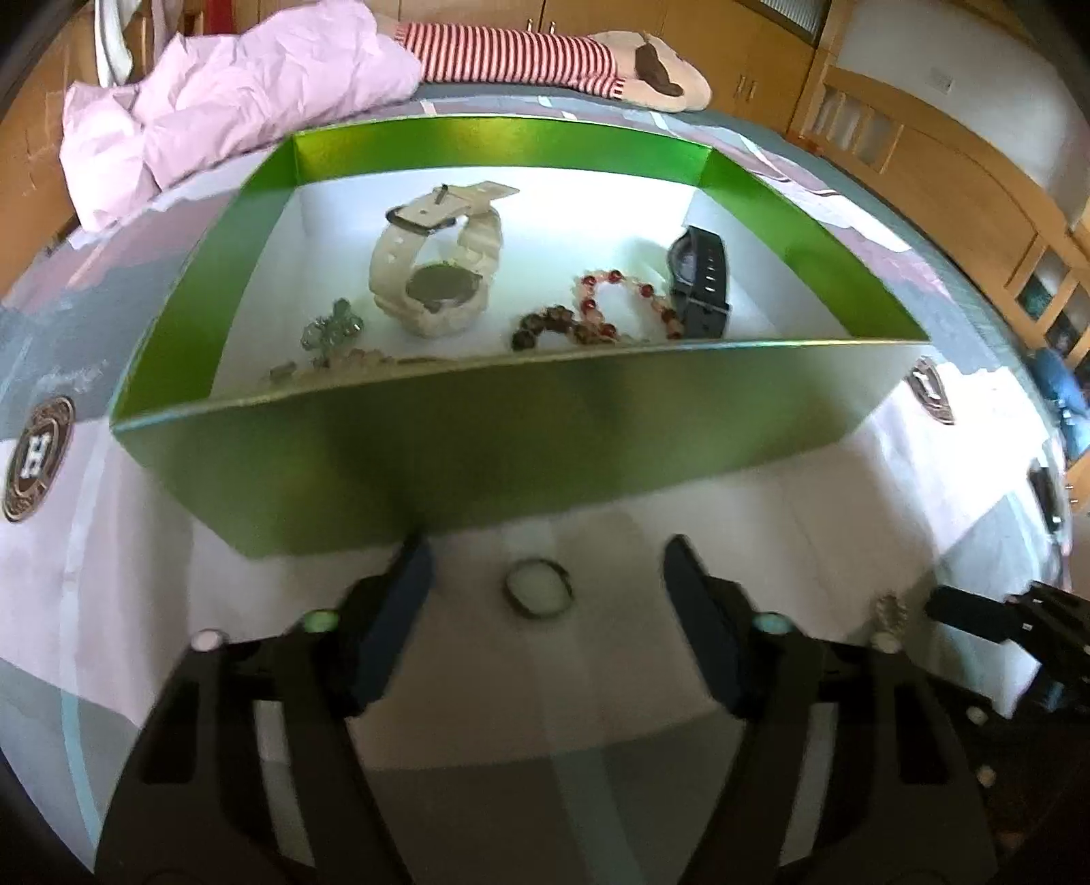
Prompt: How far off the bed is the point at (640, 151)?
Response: It's 5.6 cm up.

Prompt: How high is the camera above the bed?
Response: The camera is at 12.3 cm.

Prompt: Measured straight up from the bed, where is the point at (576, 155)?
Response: It's 4.7 cm up.

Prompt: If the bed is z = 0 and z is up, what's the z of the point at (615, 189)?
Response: It's 2.5 cm up.

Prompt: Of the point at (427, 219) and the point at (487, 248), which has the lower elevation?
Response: The point at (487, 248) is lower.

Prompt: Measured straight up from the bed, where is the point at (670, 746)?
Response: Its height is 0.0 cm.

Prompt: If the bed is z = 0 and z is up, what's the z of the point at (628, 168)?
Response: It's 4.2 cm up.

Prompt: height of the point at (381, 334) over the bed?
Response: It's 0.0 cm up.

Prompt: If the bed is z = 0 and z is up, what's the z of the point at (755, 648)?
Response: It's 5.0 cm up.

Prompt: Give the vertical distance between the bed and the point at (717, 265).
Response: It's 3.6 cm up.

